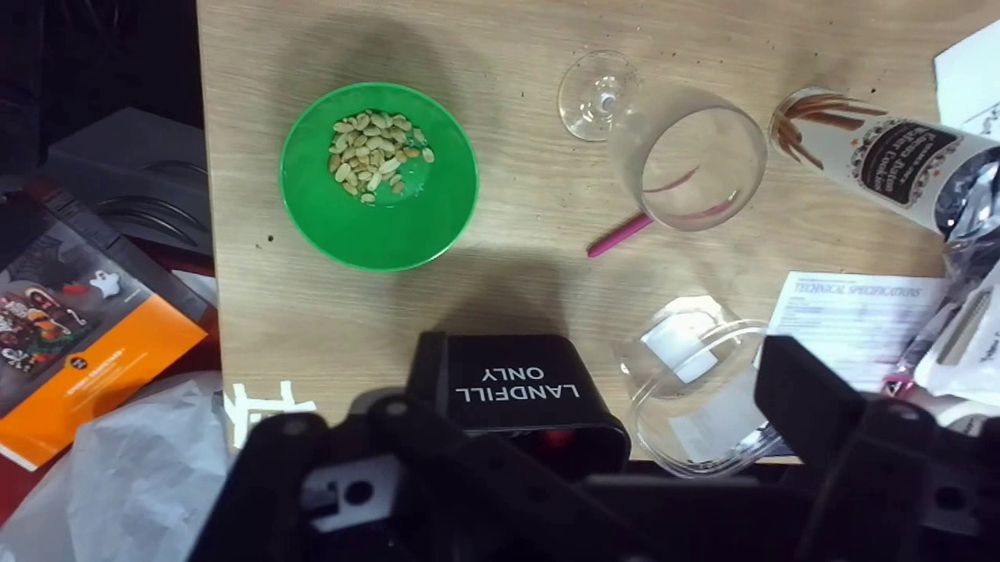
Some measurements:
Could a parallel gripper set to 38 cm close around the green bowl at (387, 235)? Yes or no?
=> yes
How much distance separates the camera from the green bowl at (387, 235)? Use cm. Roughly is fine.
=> about 51 cm
